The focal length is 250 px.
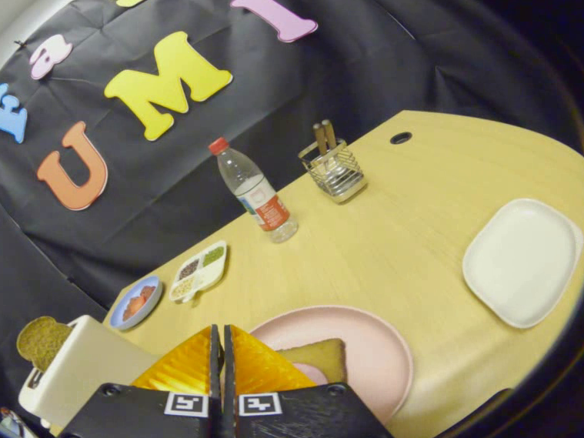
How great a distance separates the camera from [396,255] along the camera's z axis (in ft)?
0.963

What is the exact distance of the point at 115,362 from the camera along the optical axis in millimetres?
191

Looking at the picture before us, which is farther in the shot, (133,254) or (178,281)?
(133,254)

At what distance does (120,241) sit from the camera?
73.5 cm

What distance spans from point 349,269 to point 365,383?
7.21 inches

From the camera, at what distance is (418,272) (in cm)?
25.0

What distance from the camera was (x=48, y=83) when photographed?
42.7 centimetres

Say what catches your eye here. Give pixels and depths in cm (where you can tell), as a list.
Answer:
- round pink plate (378, 344): 18.9 cm
- brown bread slice (321, 359): 19.5 cm
- pale wooden table (408, 190): 38.3 cm
- white toaster (78, 375): 13.2 cm
- white square tray (520, 258)

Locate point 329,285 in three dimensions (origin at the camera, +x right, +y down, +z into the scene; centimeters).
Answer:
(5.4, 10.0, 31.9)

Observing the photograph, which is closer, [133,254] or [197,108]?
[197,108]

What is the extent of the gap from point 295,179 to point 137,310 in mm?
644

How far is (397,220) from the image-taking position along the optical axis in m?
0.346

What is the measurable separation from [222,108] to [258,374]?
77.1 cm

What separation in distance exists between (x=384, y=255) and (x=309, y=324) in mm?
138

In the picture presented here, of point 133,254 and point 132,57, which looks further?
point 133,254

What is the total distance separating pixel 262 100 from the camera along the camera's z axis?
68.3 centimetres

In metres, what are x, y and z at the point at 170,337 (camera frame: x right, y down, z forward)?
(-0.207, 0.254, 0.364)

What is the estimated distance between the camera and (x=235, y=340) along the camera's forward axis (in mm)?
115
